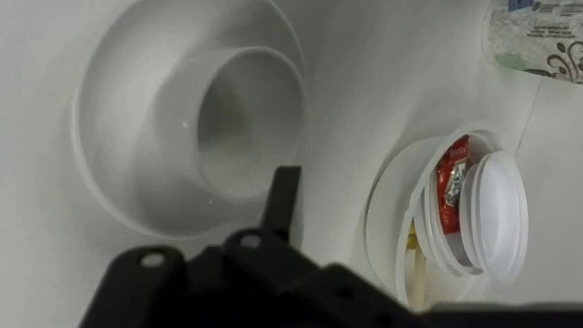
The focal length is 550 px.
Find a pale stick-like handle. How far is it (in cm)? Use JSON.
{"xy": [418, 278], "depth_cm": 36.2}
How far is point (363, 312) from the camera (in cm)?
8.7
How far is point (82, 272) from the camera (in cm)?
23.7
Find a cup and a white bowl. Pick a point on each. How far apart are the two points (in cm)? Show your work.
Cup: pixel (181, 123), depth: about 23.1 cm
White bowl: pixel (392, 207), depth: about 36.6 cm
Gap across the image: about 11.5 cm
Depth gap = 36.6 - 23.1 = 13.5 cm
Total distance = sqrt(gap across the image^2 + depth gap^2) = sqrt(11.5^2 + 13.5^2) = 17.7 cm
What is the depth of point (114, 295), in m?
0.10
